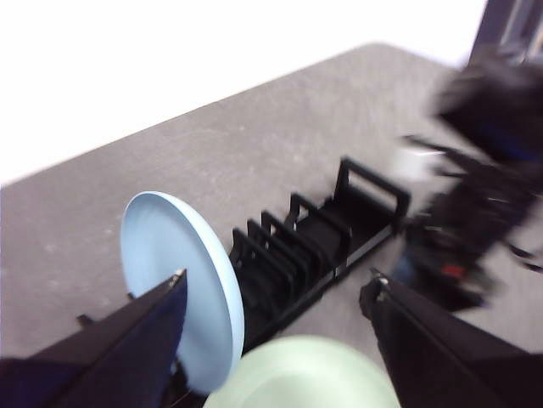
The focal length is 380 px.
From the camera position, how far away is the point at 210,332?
1.268ft

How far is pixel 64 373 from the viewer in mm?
68

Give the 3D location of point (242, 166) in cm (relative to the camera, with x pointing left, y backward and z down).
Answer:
(6.5, -69.8, -7.0)

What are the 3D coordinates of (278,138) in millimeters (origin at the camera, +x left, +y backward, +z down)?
(-1, -759, -131)

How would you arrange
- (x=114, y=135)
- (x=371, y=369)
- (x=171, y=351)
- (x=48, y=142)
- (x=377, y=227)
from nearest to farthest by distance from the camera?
1. (x=171, y=351)
2. (x=371, y=369)
3. (x=377, y=227)
4. (x=48, y=142)
5. (x=114, y=135)

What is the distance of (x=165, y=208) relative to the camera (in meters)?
0.38

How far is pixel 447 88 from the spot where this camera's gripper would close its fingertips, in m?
0.24

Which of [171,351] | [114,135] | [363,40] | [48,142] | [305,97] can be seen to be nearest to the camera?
[171,351]

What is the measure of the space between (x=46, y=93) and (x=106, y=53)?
122mm

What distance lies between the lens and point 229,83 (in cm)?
87.9

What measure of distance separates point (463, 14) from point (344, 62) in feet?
2.36

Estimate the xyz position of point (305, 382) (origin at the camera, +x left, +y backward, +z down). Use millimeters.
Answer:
(-29, -415, 190)

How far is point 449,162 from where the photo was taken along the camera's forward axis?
333 millimetres

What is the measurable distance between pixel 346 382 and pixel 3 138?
0.65 m

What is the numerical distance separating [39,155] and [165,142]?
0.22 m

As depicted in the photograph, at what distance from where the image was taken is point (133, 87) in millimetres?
739

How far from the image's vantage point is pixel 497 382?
67 mm

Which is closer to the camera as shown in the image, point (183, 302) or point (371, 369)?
point (183, 302)

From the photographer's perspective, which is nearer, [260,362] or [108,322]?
[108,322]

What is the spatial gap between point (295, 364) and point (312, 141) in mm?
442

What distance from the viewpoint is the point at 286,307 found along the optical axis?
18.02 inches

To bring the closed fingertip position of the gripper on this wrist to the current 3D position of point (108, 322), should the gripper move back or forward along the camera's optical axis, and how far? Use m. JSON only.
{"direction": "back", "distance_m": 0.039}

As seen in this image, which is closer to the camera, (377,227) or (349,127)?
(377,227)

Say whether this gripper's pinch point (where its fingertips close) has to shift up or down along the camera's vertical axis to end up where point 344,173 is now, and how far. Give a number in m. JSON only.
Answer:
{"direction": "up", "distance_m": 0.073}

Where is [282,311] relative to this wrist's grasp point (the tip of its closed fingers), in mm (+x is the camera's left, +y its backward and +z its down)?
(-5, -322, 99)

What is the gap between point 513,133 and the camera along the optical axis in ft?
0.88

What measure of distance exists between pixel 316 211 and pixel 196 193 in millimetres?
238
